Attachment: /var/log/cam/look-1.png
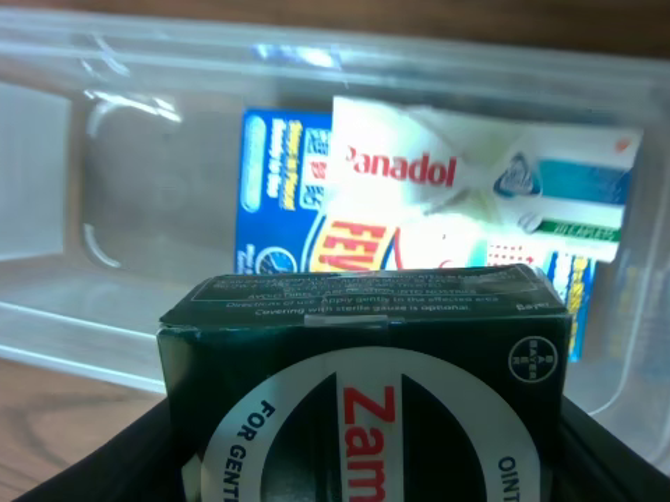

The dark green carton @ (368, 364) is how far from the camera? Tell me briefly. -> The dark green carton @ (368, 364) sits about 68 mm away.
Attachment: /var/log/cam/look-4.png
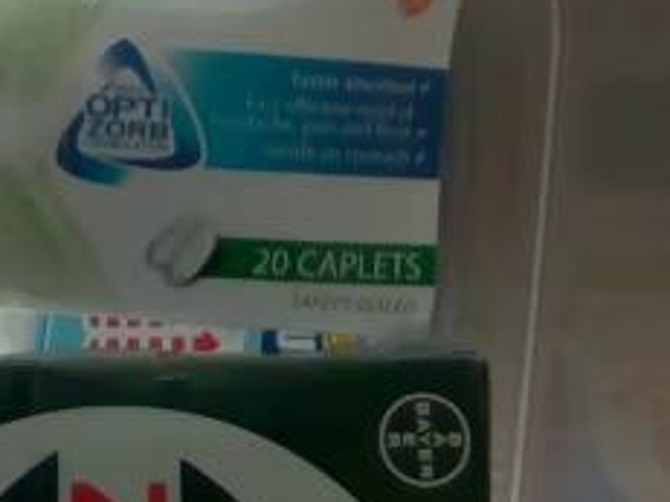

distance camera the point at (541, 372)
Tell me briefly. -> It's 202 mm away.
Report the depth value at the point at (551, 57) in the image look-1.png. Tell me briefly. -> About 215 mm from the camera.
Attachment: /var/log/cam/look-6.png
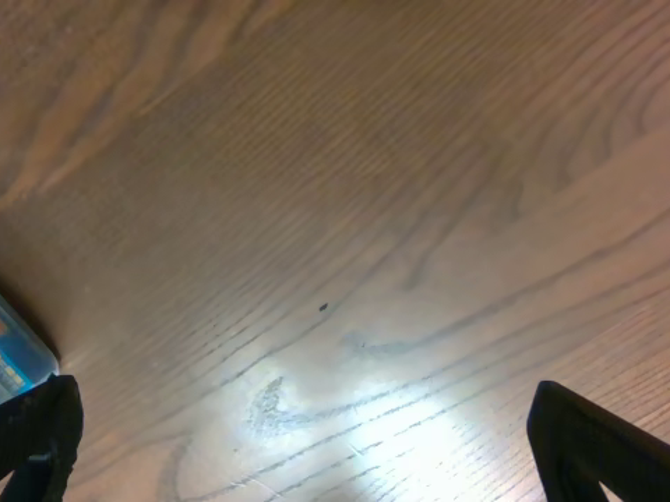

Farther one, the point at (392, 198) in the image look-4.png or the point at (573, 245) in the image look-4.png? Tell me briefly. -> The point at (573, 245) in the image look-4.png is further away.
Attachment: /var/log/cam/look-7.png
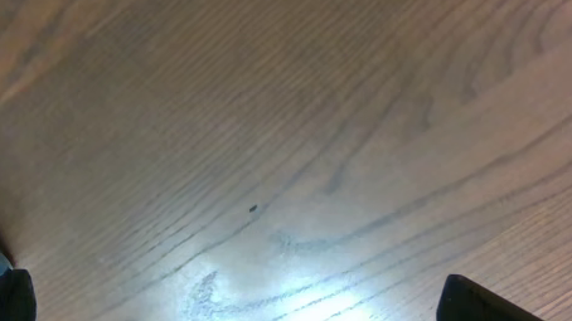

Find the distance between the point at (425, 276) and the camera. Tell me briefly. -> 311 mm from the camera.
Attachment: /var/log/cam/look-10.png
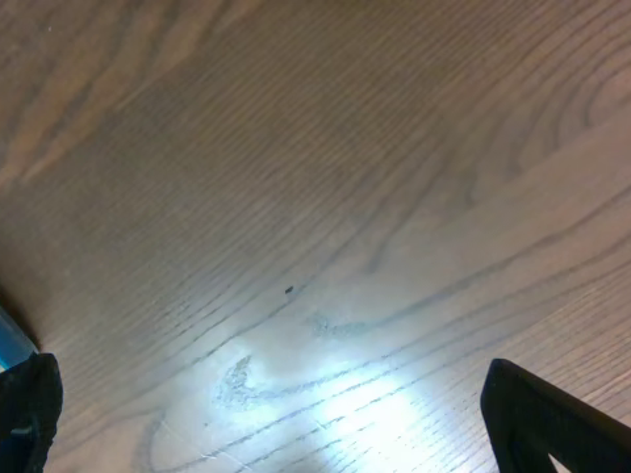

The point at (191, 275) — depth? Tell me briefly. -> About 277 mm.
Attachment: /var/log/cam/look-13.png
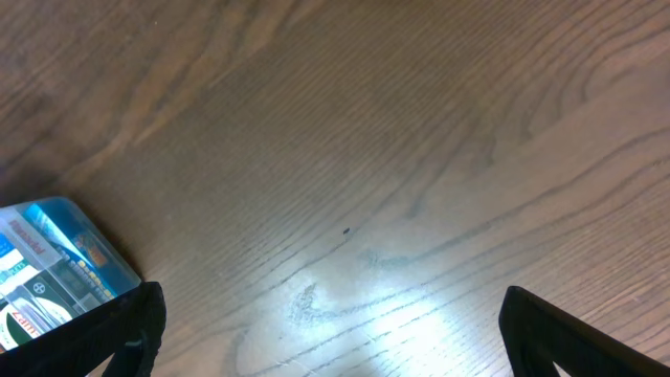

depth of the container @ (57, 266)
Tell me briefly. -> 243 mm from the camera.
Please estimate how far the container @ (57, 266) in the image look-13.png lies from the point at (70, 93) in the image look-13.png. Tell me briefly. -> Close to 133 mm.
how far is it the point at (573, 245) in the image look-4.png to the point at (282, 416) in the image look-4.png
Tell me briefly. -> Around 137 mm.
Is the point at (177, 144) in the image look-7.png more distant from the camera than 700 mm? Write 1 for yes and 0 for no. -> 0
